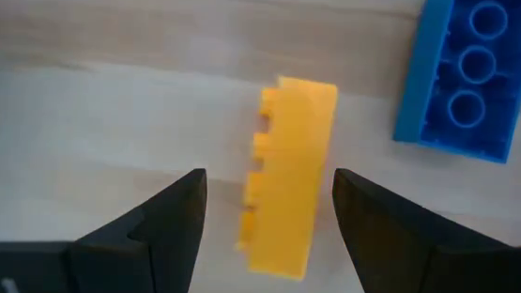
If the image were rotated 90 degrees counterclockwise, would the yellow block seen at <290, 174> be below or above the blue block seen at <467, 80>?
below
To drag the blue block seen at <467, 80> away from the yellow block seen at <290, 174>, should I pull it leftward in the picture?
no
